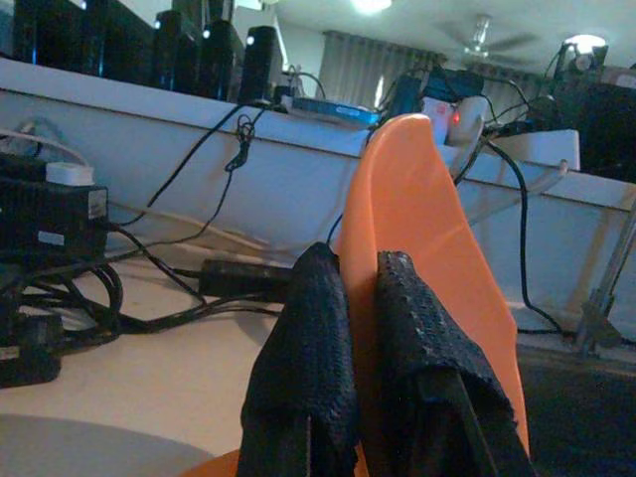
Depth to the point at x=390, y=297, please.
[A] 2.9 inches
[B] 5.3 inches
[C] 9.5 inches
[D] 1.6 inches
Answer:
A
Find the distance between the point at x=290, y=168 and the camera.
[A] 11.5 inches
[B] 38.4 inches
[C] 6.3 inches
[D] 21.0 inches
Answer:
D
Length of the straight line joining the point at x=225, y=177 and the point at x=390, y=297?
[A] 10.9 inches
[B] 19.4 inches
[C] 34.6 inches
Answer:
B
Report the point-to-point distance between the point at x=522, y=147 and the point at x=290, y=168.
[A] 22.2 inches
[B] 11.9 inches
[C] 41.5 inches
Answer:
B
